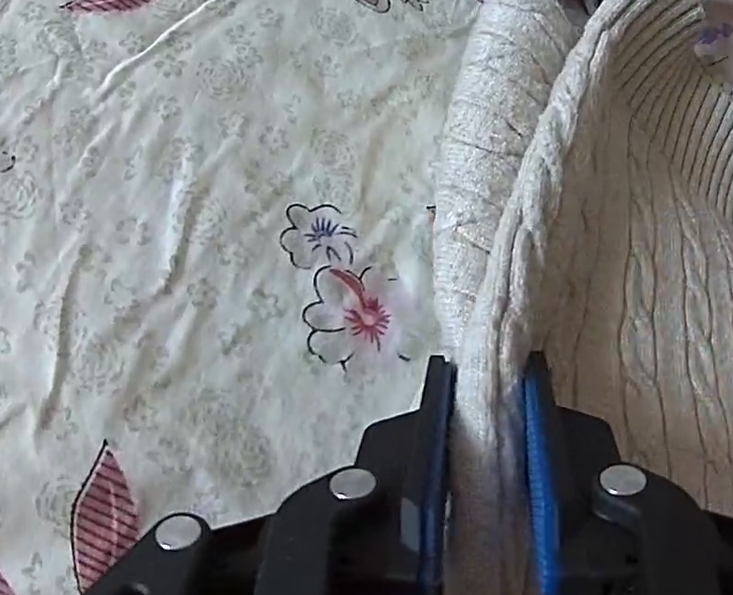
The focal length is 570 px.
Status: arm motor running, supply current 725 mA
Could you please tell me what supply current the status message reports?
The status message reports a supply current of 725 mA.
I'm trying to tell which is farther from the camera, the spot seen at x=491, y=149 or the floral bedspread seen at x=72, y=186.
The spot seen at x=491, y=149
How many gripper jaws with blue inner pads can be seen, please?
There are two jaws with blue inner pads.
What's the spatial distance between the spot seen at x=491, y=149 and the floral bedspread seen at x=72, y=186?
4.0 inches
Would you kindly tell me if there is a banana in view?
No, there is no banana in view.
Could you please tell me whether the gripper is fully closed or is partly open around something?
The gripper is partly open, with fabric held between its jaws.
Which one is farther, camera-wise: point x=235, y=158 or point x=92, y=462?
Point x=235, y=158
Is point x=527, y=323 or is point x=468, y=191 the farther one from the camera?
Point x=468, y=191
